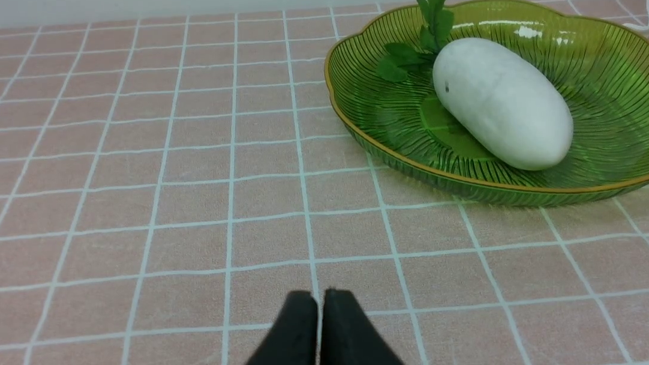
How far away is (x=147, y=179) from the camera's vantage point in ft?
1.22

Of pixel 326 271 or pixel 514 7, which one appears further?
pixel 514 7

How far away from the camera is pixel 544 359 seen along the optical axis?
0.26 meters

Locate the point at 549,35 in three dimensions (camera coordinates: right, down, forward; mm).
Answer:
(185, -121, 458)

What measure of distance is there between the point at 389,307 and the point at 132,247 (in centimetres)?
15.7

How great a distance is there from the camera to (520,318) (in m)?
0.28

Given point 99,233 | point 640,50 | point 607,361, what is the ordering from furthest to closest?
point 640,50 > point 99,233 > point 607,361

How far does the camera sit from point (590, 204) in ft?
1.12

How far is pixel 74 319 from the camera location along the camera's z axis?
285 mm

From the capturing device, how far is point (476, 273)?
0.997ft

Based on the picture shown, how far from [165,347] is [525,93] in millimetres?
261

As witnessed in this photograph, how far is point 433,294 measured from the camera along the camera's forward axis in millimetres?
293

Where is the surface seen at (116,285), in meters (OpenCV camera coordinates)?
(-0.117, 0.058, 0.302)

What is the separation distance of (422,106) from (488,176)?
0.09m

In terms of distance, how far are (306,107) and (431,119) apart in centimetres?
9.9

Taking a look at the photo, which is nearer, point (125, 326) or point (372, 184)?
point (125, 326)

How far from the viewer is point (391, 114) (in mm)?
415

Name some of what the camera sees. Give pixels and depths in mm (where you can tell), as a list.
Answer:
- plate (402, 153)
- white vegetable (500, 102): 349 mm
